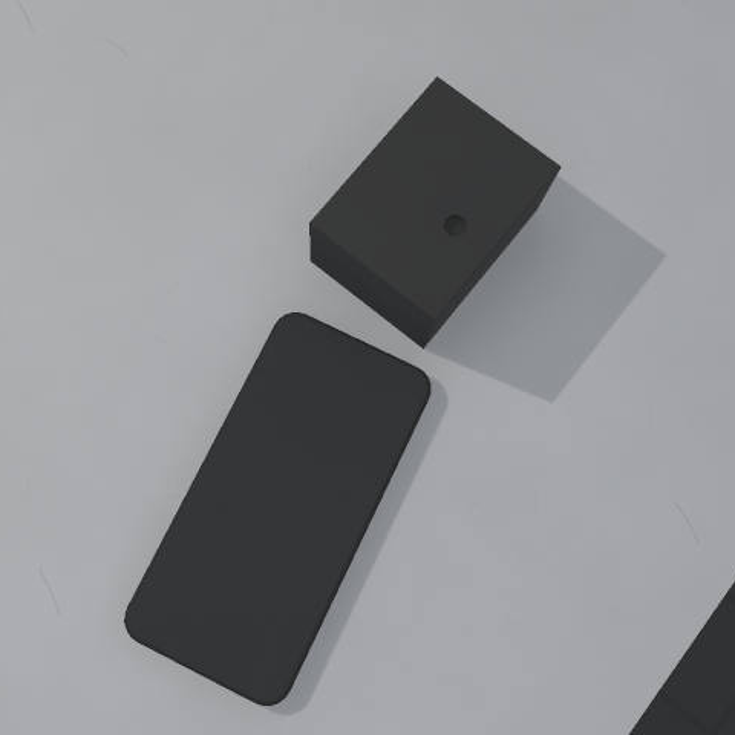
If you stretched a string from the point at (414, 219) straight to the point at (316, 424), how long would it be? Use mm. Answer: 92
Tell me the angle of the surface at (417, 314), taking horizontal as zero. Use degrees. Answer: 89
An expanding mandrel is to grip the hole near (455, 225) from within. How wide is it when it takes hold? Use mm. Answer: 9
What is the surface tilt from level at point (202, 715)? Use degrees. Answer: 0
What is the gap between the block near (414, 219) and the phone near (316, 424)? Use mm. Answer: 10
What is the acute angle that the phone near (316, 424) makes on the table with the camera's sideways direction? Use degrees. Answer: 64
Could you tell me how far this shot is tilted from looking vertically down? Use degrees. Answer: 13
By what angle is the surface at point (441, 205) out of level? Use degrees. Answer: 0
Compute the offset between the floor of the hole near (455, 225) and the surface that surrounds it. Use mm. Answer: 3
